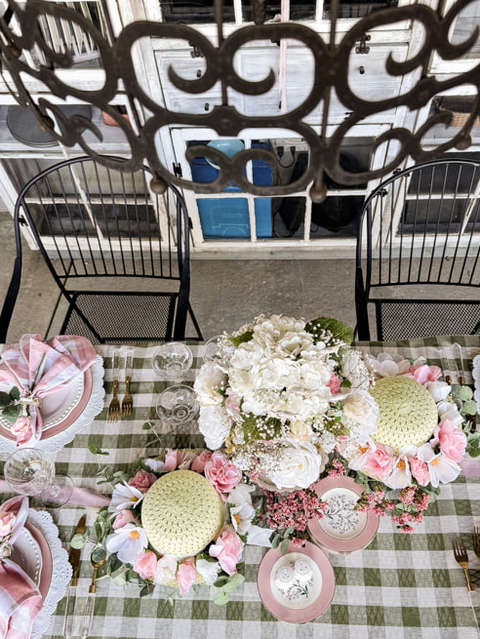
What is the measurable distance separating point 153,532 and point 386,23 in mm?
1118

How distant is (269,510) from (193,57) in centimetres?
148

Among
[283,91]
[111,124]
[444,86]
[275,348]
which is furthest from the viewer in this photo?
[111,124]

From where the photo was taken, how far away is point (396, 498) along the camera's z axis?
1.43 m

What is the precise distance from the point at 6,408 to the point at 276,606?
0.84m

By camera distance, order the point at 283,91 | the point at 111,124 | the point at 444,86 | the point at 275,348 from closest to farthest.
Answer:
the point at 444,86 → the point at 275,348 → the point at 283,91 → the point at 111,124

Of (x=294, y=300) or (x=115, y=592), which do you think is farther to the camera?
(x=294, y=300)

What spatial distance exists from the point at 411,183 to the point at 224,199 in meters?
0.87

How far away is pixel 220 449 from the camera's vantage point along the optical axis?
1471mm

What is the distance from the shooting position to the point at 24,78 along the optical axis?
210 centimetres

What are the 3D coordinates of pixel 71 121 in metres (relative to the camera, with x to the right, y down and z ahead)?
(-0.21, -0.25, 0.72)

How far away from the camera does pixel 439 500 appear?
1.44 meters

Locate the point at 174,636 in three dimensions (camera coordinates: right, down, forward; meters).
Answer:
(-0.15, 0.74, 1.31)

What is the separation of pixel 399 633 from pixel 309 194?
1.10m

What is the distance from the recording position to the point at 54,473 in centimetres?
150

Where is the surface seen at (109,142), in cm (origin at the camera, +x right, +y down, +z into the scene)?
(-55, -74, 236)

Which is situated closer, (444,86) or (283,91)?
(444,86)

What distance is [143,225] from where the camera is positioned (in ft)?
9.27

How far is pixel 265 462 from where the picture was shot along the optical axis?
3.70ft

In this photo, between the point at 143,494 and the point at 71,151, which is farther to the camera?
the point at 71,151

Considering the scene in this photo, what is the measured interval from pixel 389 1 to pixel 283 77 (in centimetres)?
43

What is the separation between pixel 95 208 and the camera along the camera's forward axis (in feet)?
9.20

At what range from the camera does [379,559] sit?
137 cm
